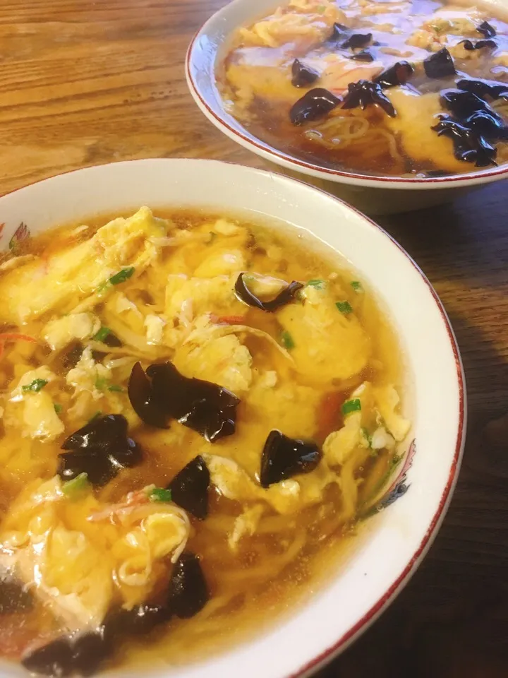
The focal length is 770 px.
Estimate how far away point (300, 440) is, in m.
0.313
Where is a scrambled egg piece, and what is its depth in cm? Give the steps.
Pixel: (272, 494)
Endpoints: (210, 477), (339, 483)
Span in pixels = sqrt((339 - 210)**2 + (483 - 477)**2) = 129 px
True span ~ 5.1 cm
Distance = focal length * true span / span in pixels = 770 * 5.1 / 129 = 30.4 cm
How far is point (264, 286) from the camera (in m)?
0.358
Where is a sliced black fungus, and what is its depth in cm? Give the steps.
Pixel: (183, 402)
Endpoints: (130, 382), (236, 420)
Span in pixels = sqrt((236 - 130)**2 + (420 - 382)**2) = 113 px
True span ~ 4.6 cm
Distance = focal length * true span / span in pixels = 770 * 4.6 / 113 = 31.3 cm
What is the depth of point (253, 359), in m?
0.339
